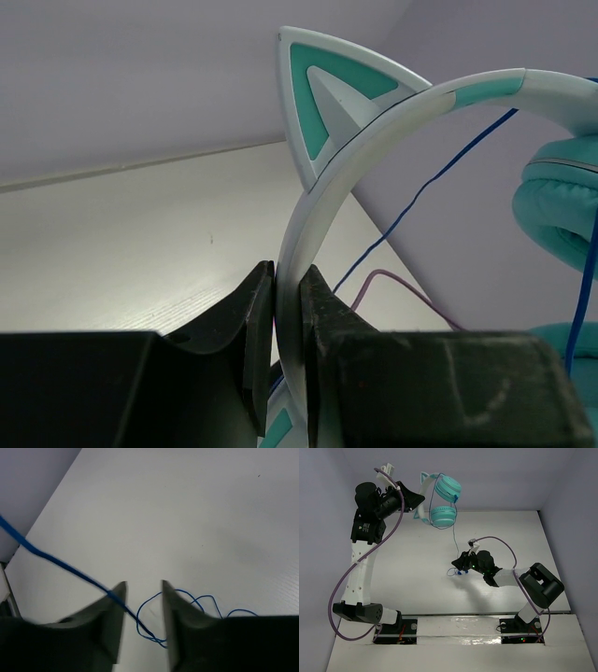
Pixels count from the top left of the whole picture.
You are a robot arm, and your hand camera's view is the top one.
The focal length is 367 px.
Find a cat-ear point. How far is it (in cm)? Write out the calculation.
Location: (327, 89)
Edges: (278, 33), (361, 129)
Size in the image = sqrt((361 - 278)^2 + (129 - 33)^2) = 127 px
Actual size ≈ 4.0 cm
Depth = focal length * actual size / size in the image = 367 * 4.0 / 127 = 11.6 cm
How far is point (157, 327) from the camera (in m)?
0.564
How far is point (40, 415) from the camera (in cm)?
3.0
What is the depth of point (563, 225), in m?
0.133
